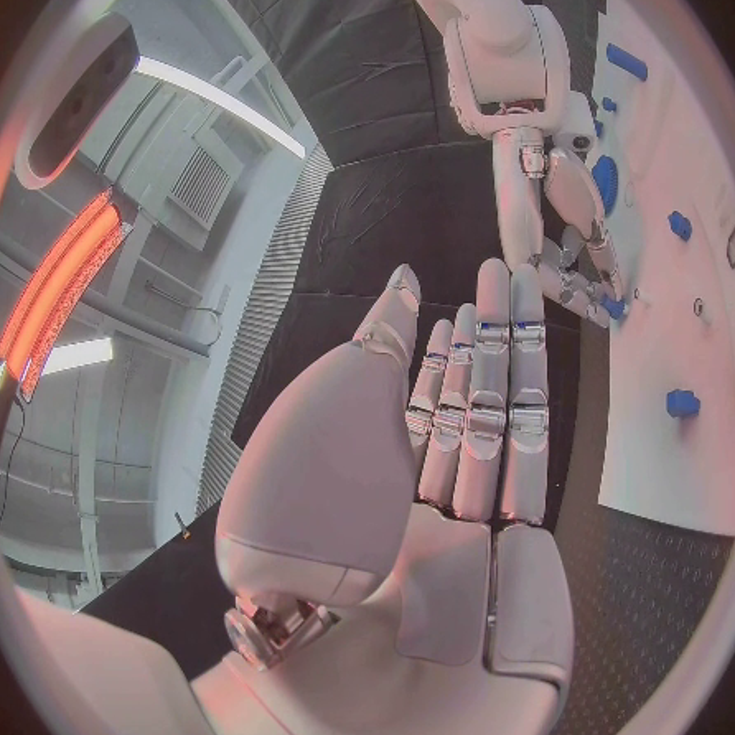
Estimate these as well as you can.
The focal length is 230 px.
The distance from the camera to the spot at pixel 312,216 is 1.3 meters.
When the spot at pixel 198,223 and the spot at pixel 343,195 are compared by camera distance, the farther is the spot at pixel 198,223.
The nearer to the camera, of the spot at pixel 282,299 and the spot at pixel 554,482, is the spot at pixel 554,482.
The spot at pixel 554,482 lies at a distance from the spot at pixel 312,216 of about 1.6 meters.
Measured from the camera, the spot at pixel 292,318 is 1.1 meters away.
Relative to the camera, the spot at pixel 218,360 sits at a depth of 1.4 meters.
